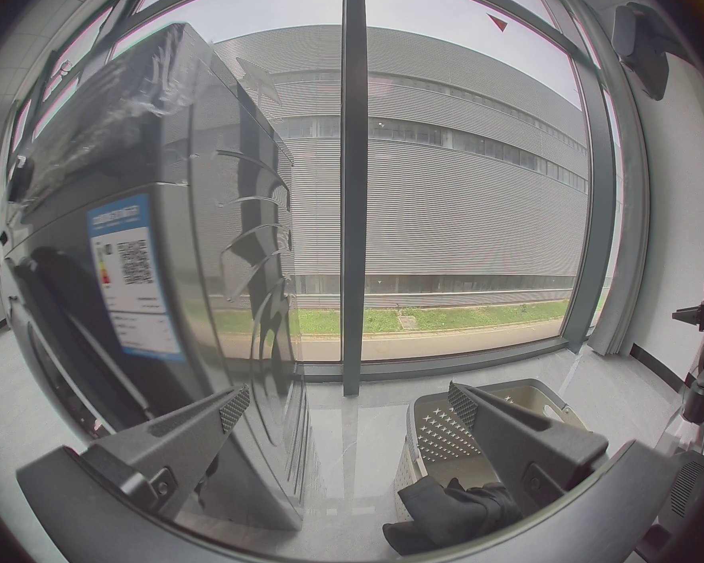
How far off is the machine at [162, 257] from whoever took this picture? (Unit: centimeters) 10.6
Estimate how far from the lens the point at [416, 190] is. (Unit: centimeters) 72.9
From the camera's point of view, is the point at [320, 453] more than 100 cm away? no
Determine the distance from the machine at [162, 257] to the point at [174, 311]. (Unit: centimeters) 4.0
